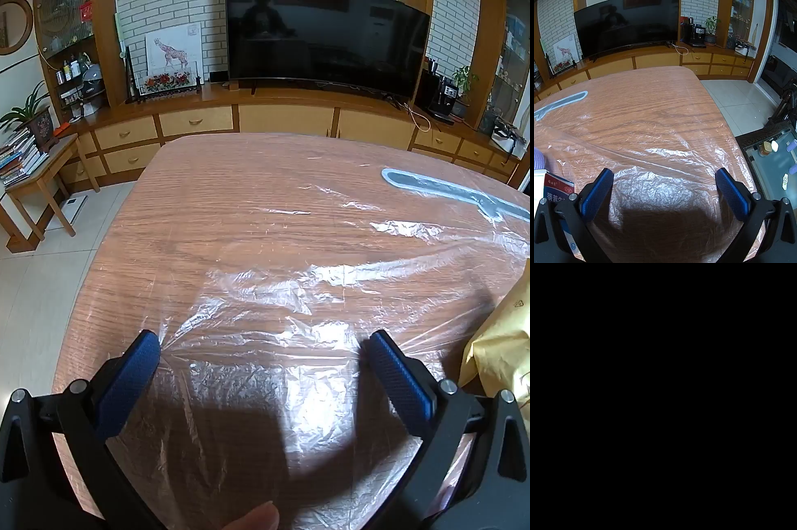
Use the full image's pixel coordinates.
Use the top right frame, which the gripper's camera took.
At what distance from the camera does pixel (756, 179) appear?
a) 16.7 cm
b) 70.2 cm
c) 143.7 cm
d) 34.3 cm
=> d)
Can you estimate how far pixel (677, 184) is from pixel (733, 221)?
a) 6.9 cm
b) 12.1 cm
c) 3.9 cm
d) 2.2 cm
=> a)
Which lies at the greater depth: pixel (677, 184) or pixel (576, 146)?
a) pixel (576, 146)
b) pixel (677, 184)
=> a)
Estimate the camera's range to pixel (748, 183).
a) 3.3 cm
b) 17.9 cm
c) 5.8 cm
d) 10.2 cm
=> d)
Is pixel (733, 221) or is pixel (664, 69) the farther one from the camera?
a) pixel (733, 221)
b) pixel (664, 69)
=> b)
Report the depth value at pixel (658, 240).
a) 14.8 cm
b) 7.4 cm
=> b)
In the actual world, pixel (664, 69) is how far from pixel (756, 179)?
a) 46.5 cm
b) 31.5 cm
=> a)
